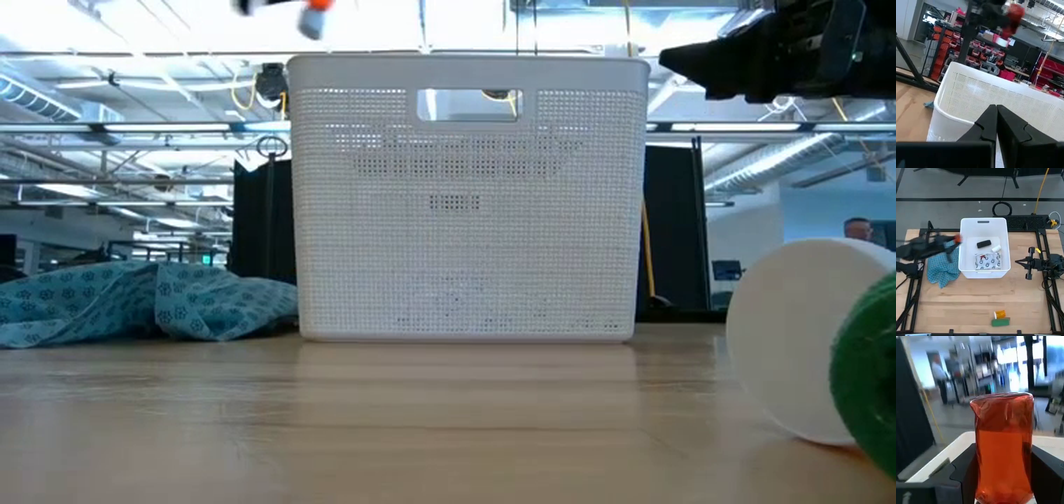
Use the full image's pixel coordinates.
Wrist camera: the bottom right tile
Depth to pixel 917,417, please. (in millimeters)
2185 mm
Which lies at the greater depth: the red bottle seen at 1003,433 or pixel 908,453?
pixel 908,453
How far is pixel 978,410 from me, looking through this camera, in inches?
3.4 in
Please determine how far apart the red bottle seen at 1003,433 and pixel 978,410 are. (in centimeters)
1.9 cm
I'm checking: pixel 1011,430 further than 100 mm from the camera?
no
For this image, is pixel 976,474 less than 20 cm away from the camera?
yes
